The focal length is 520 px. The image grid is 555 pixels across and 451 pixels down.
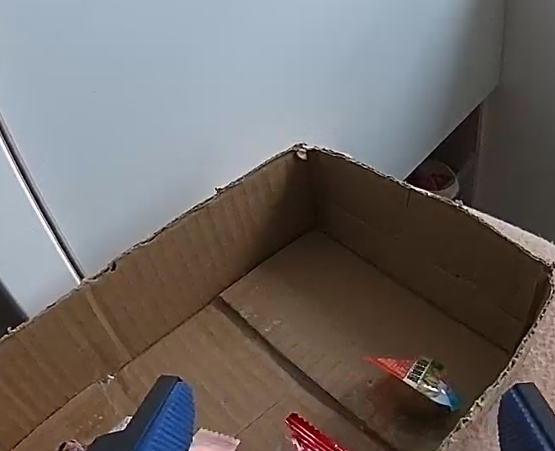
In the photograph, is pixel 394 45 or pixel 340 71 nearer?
pixel 340 71

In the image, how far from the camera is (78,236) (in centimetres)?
27.9

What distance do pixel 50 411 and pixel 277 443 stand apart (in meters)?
0.13

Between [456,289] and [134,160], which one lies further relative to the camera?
[134,160]

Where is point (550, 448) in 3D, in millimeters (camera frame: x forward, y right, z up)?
(78, 49, -40)

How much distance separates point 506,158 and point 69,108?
0.70m

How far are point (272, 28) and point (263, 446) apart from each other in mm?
261

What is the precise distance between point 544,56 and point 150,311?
621mm

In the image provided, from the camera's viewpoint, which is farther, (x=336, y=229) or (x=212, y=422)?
(x=336, y=229)

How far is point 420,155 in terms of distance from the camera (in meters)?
0.58

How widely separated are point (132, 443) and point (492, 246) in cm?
18.9

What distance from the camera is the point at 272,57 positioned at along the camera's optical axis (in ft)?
1.14

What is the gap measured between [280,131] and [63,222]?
7.04 inches

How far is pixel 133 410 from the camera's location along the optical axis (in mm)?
254

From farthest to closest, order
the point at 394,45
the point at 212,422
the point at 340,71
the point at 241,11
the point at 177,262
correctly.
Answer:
the point at 394,45 > the point at 340,71 > the point at 241,11 > the point at 177,262 > the point at 212,422

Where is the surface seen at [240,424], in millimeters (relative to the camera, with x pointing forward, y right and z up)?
(240, -19, -96)

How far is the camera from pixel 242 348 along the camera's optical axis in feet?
0.89

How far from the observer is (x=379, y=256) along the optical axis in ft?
0.97

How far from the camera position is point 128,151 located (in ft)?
0.94

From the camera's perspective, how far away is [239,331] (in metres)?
0.28

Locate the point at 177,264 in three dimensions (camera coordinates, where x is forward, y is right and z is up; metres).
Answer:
(0.276, -0.054, -0.021)

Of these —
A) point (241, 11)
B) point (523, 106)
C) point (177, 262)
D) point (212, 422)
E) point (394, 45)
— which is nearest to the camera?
point (212, 422)

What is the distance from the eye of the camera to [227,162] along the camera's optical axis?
352mm
